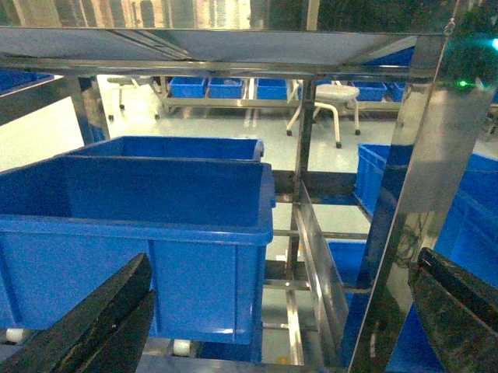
can u tell if the blue crate at [87, 232] is left or right of gripper

left

